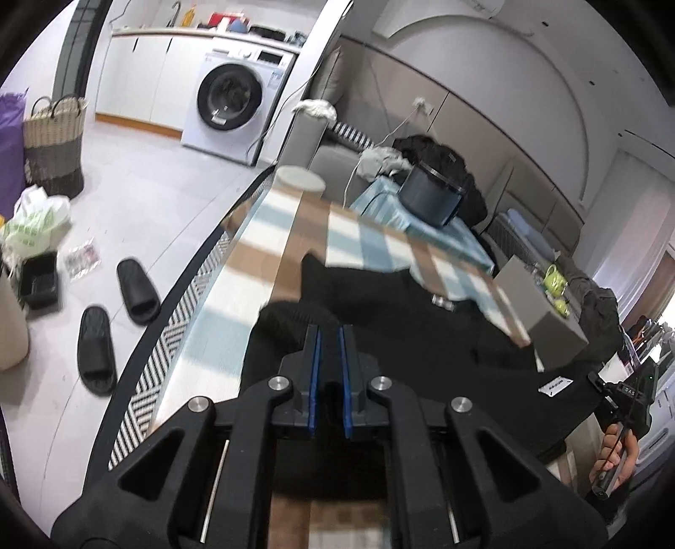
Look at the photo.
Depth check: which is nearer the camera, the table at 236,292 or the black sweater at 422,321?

the table

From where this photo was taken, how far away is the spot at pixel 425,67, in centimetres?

161.8 centimetres

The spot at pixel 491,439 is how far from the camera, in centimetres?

5.0 centimetres

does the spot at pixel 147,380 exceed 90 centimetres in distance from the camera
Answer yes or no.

no

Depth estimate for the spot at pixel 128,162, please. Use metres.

1.302 metres

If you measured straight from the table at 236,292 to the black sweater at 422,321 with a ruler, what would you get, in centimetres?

27.4 centimetres

